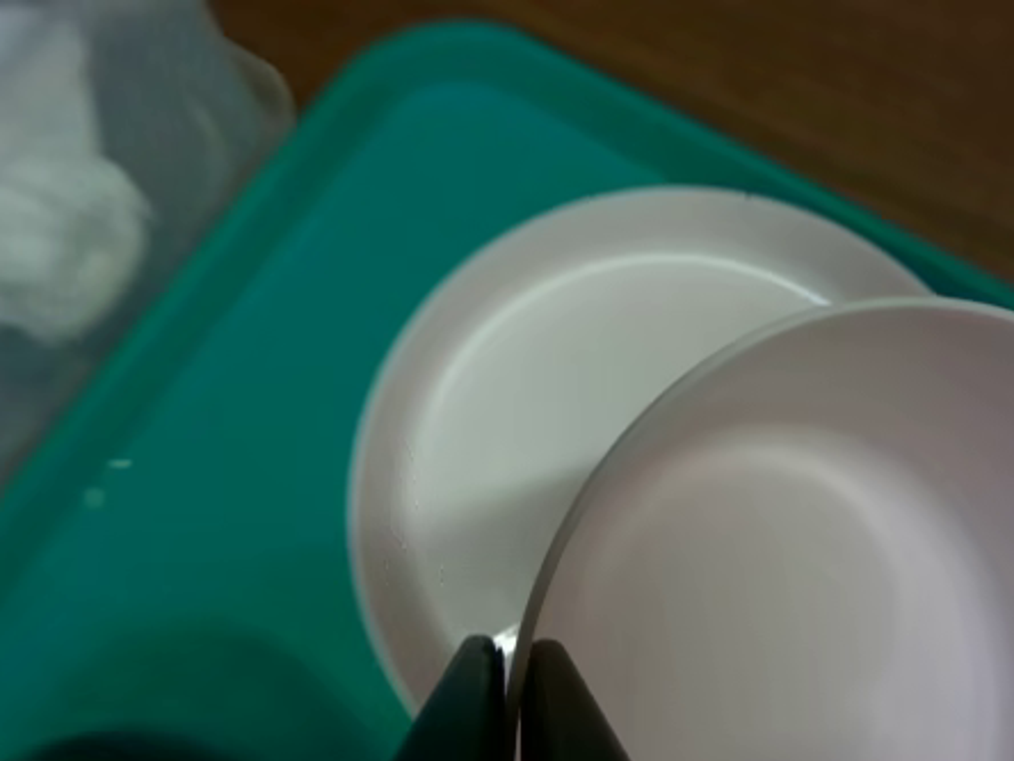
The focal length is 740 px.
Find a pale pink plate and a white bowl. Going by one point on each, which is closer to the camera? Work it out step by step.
Pale pink plate: pixel (517, 412), depth ≈ 22.6 cm
White bowl: pixel (882, 597), depth ≈ 13.8 cm
Comparison: 13.8 < 22.6
Answer: white bowl
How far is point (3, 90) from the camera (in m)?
0.25
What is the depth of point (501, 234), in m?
0.25
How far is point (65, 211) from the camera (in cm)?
23.5
